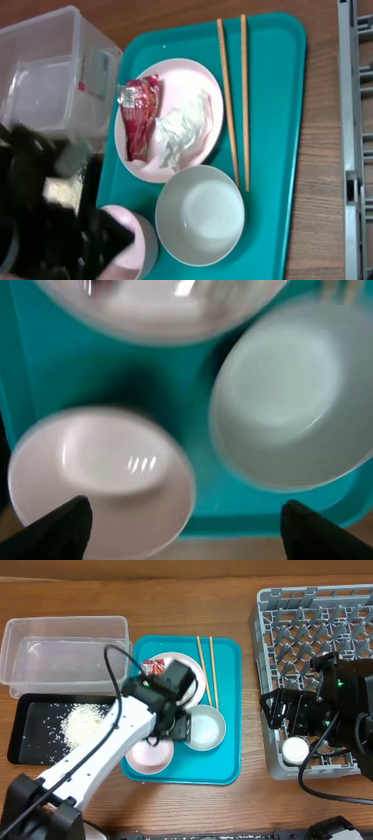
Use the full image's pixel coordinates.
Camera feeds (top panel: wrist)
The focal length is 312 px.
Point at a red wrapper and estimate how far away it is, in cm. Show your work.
Position in the image: (138, 113)
Endpoints: (140, 79), (140, 159)
Size in the image = 159 - 79 = 80 px
Real size ~ 12.4 cm
Distance = focal length * real size / size in the image = 312 * 12.4 / 80 = 48.4 cm
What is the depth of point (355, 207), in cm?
25.5
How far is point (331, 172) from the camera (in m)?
0.365
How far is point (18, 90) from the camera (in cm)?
65.2
